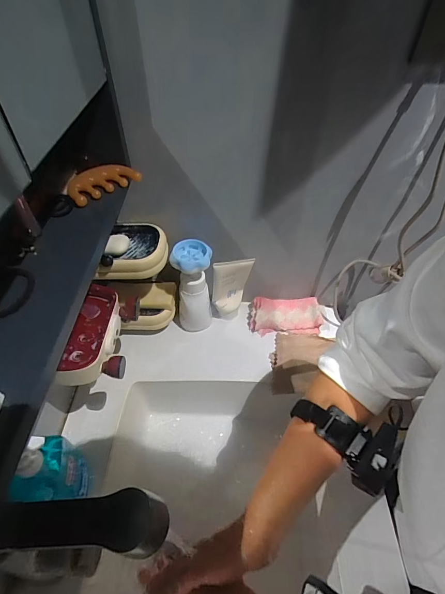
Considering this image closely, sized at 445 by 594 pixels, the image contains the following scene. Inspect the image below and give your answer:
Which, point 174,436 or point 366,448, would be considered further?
point 174,436

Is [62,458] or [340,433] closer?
[340,433]

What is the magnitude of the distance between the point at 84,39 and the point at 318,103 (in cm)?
34.7

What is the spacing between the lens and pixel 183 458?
60.9 cm

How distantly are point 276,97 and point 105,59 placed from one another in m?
0.240

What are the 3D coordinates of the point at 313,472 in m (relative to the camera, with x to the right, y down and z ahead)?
(0.096, 0.184, 0.348)

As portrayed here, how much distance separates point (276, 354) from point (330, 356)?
0.252 metres

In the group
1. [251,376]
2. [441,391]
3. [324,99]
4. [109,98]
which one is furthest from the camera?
[251,376]

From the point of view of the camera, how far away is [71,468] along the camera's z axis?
433 mm

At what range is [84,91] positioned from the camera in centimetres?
42.5

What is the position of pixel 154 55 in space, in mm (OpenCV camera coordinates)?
(-95, -337, 465)

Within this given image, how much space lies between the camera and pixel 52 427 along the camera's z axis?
545 millimetres

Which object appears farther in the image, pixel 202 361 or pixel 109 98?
pixel 202 361

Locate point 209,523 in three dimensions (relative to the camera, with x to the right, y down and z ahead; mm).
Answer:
(-21, 369, 540)

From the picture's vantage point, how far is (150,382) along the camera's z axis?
23.99 inches

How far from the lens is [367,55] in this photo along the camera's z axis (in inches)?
19.17

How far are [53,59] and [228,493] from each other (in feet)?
2.230

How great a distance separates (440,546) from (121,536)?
0.298 meters

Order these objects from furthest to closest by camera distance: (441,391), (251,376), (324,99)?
(251,376) → (324,99) → (441,391)

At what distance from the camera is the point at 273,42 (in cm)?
36.0

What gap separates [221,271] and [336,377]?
11.59 inches

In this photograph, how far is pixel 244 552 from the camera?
0.320 meters

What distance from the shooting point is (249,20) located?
0.282 m
